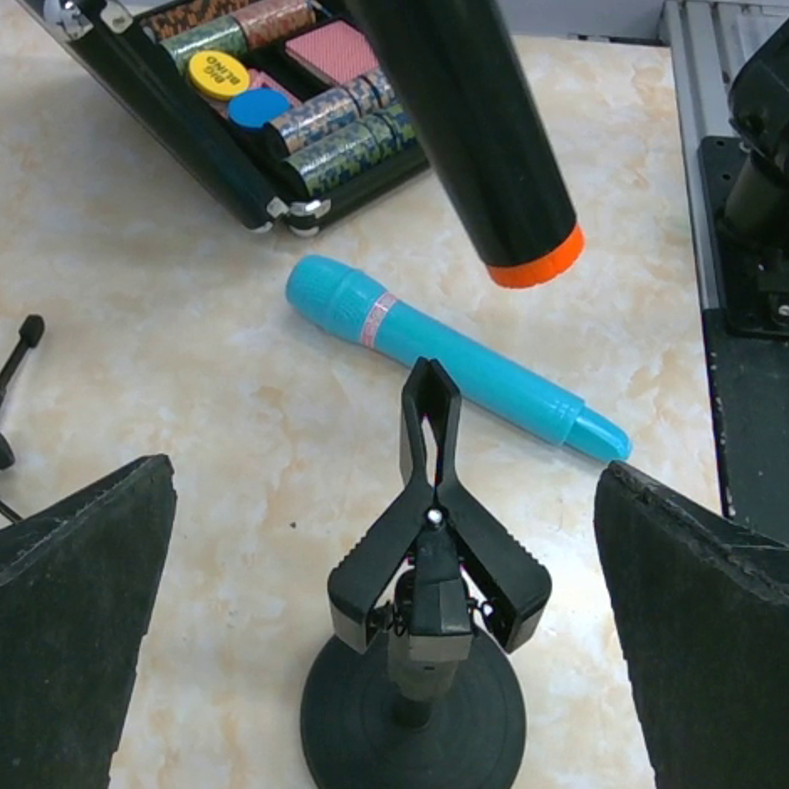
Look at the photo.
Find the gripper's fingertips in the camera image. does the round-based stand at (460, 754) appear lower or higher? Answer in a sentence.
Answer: The round-based stand at (460, 754) is lower in the camera image.
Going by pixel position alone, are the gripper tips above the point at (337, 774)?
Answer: Yes.
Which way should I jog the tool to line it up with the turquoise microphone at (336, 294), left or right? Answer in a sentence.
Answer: Measured against the claw, the turquoise microphone at (336, 294) lies left.
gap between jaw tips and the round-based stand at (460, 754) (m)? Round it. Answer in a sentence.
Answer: The gap between the jaw tips and the round-based stand at (460, 754) is about 0.25 m.
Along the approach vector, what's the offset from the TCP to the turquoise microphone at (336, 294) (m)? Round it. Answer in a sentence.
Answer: Looking down the gripper's axis, the fingertips are behind the turquoise microphone at (336, 294) by 0.26 m.
